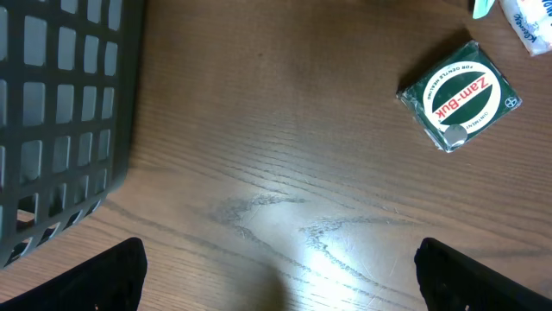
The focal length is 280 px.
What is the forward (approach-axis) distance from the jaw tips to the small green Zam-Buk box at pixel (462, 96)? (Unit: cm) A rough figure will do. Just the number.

14

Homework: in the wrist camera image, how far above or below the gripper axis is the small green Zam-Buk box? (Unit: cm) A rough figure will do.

2 up

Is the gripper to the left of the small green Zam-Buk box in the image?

yes

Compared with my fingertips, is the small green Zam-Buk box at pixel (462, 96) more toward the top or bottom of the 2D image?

top

